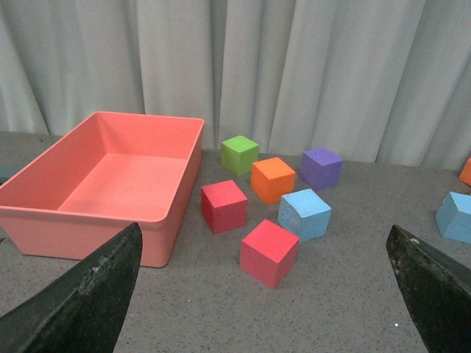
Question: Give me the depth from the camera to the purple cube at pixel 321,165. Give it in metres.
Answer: Looks like 0.578 m.

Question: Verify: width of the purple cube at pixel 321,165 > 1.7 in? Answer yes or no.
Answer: Yes.

